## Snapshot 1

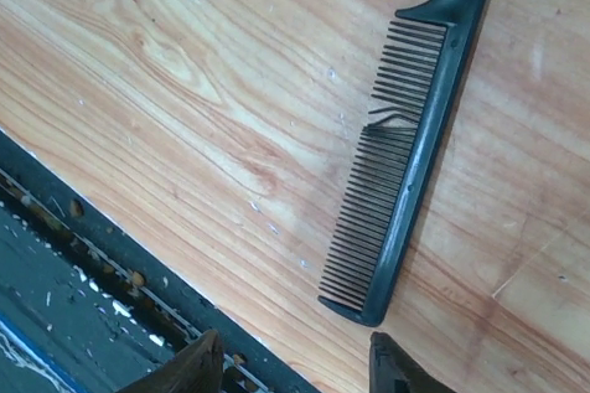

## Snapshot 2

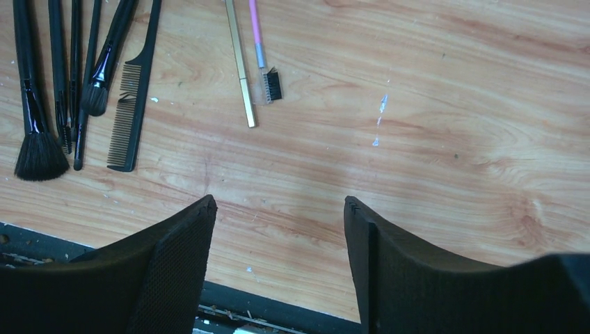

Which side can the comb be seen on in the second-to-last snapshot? right
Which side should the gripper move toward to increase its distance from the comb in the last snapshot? right
